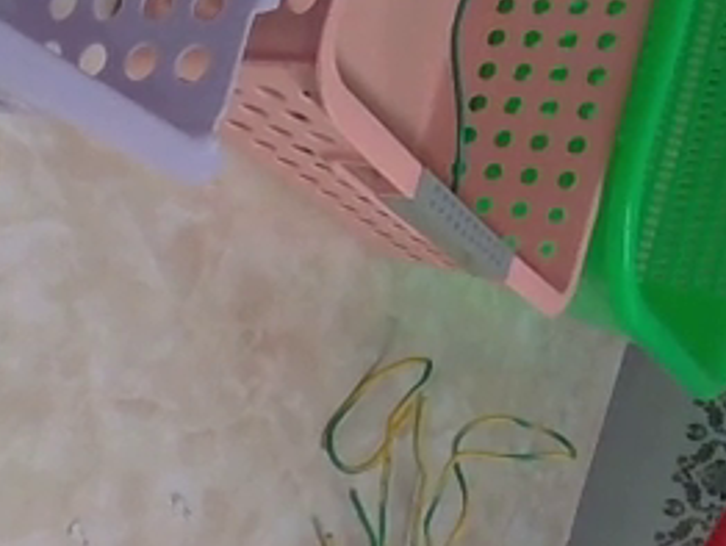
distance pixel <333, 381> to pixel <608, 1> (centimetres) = 19.0
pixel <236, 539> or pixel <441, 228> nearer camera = pixel <441, 228>
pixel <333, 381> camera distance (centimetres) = 46.3
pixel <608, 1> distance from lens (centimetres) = 47.6
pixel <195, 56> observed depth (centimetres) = 25.4
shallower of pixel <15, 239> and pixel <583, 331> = pixel <15, 239>
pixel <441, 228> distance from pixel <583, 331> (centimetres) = 39.9
